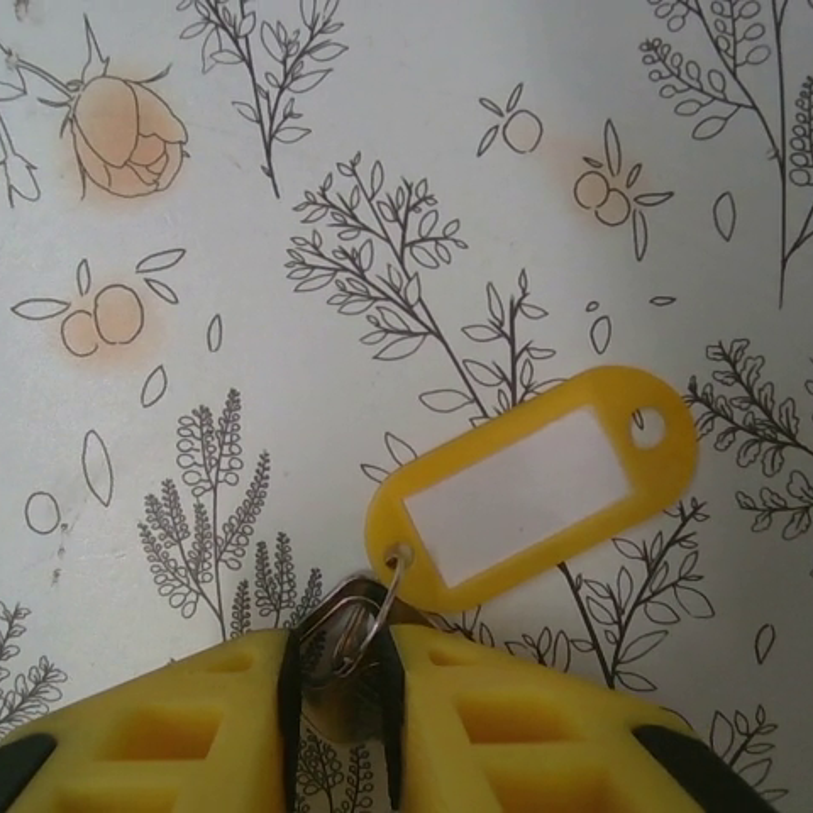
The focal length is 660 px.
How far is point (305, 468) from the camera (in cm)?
9.7
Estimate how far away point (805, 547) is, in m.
0.093
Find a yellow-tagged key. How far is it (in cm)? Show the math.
Pixel: (522, 483)
Endpoints: (411, 550), (689, 408)
Apparent span = √((689 - 411)² + (550 - 408)²) = 312 px
Real span ≈ 4.4 cm
Depth = focal length × real span / apparent span = 660 × 4.4 / 312 = 9.3 cm
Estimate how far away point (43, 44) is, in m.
0.097
